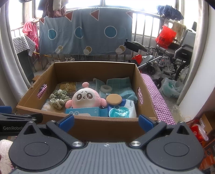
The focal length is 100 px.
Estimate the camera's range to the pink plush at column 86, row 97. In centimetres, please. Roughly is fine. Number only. 29
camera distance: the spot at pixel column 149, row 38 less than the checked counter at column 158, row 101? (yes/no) No.
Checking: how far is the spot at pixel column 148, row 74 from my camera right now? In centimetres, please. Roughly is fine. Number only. 141
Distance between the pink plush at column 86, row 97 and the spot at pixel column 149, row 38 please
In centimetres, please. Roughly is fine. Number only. 164
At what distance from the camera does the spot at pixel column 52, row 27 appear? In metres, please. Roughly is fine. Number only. 1.27
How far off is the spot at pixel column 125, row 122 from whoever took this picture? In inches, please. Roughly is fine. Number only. 7
